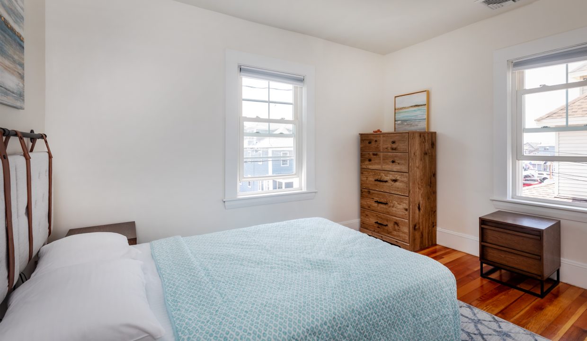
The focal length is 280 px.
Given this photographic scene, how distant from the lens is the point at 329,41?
12.0 feet

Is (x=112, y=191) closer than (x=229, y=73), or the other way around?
(x=112, y=191)

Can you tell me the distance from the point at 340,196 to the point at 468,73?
213cm

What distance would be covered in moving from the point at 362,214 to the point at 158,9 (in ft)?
11.1

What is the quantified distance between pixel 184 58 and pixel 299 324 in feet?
8.52

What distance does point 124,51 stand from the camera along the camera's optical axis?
245 cm

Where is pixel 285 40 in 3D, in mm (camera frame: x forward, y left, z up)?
(3322, 99, 1556)

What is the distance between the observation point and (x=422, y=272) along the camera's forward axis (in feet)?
4.81

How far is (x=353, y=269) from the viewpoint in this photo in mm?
1491

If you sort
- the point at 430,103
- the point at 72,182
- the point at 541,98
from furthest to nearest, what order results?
the point at 430,103, the point at 541,98, the point at 72,182

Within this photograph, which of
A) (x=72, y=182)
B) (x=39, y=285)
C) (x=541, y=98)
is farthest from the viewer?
(x=541, y=98)

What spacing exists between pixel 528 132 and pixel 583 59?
734 mm

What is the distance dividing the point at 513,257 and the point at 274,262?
7.57 ft

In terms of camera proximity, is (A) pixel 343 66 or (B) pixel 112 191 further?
(A) pixel 343 66

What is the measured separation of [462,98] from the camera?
3.30 metres

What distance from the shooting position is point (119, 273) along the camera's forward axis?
120cm

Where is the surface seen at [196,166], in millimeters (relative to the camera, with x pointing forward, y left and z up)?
(2803, 982, 41)

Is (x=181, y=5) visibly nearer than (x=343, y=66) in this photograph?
Yes

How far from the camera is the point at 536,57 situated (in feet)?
8.92

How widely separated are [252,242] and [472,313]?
1763 millimetres

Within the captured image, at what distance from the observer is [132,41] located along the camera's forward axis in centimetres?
248

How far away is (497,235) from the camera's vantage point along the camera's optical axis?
2.62m

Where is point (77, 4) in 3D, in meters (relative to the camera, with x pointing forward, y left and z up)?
(2.27, 1.77, 1.35)
